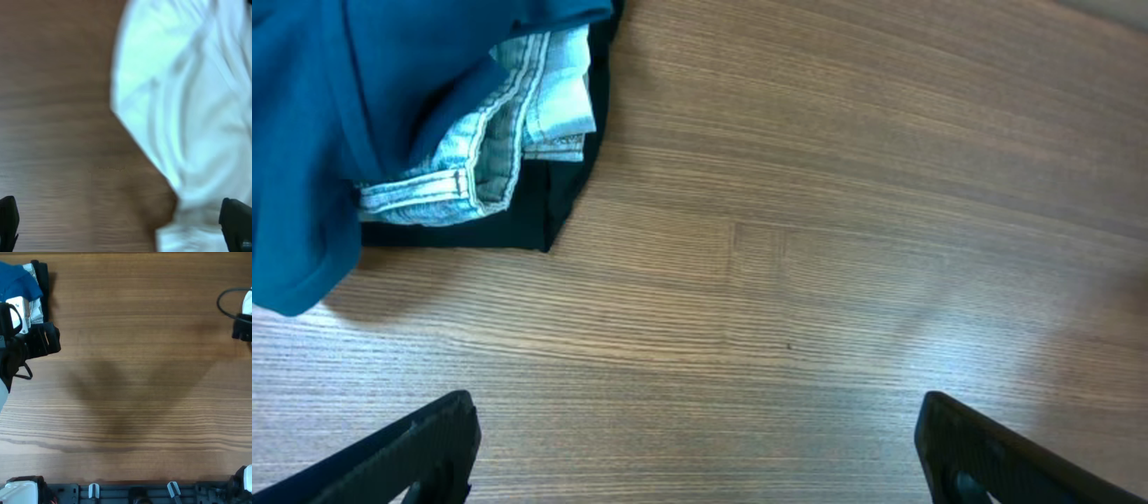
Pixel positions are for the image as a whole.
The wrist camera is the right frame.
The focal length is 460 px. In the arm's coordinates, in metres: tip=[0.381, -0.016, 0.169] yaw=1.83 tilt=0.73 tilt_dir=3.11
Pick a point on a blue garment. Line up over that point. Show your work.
Blue garment: pixel (322, 126)
Spot straight below the gripper: (622, 380)
Error right in the image: about -0.117 m
Error up in the image: about 0.089 m
Image right, in the arm's axes = (cos(yaw), sin(yaw)) = (cos(1.83), sin(1.83)) = (-0.256, 0.967)
Image up, in the arm's axes = (-sin(yaw), cos(yaw)) = (-0.967, -0.256)
Move = error right * image right + error up * image up = -0.117 * (-0.256, 0.967) + 0.089 * (-0.967, -0.256) = (-0.056, -0.136) m
Target = tip + move = (0.381, -0.016) + (-0.056, -0.136) = (0.325, -0.152) m
Distance to move = sqrt((-0.056)^2 + (-0.136)^2) = 0.147 m
Lined up to begin with (within 0.02 m)? 0.147 >= 0.02, so no
